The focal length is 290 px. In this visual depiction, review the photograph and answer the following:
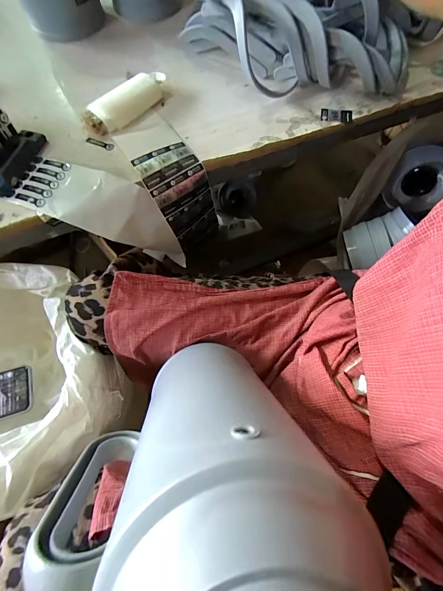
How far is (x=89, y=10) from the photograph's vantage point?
0.584 m

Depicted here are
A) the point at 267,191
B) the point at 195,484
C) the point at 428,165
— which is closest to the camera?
the point at 195,484

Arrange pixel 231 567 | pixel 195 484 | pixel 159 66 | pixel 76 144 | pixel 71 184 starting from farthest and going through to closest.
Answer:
1. pixel 159 66
2. pixel 76 144
3. pixel 71 184
4. pixel 195 484
5. pixel 231 567

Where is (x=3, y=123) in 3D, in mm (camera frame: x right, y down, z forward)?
(-348, -276, 458)

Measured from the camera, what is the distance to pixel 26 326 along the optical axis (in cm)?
53.8

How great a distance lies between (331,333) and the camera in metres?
0.379

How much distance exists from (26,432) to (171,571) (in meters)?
0.379

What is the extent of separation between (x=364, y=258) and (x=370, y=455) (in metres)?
0.393

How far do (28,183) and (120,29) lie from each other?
42.6 cm

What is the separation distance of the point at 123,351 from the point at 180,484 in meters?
0.335

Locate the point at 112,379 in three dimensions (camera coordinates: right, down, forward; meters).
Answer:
(-0.179, 0.135, 0.487)

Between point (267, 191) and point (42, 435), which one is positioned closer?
point (42, 435)

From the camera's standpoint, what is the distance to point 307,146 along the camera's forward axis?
0.505 metres

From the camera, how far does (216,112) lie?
521mm

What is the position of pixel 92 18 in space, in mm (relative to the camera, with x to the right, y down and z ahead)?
(-275, -594, 602)

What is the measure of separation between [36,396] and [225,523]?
1.547ft

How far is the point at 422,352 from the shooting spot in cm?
22.8

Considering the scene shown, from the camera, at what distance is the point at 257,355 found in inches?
17.78

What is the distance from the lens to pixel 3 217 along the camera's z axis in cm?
44.4

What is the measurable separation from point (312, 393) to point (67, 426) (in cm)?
33.4

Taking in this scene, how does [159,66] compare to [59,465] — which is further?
[159,66]

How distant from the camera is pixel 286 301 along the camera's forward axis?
0.460 meters

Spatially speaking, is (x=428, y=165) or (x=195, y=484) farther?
(x=428, y=165)
